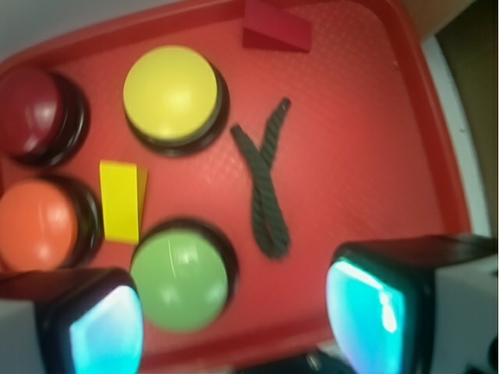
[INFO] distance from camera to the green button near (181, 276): 18.5 cm.
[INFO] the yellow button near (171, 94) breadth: 7.2 cm.
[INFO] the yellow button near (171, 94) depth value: 19.0 cm.
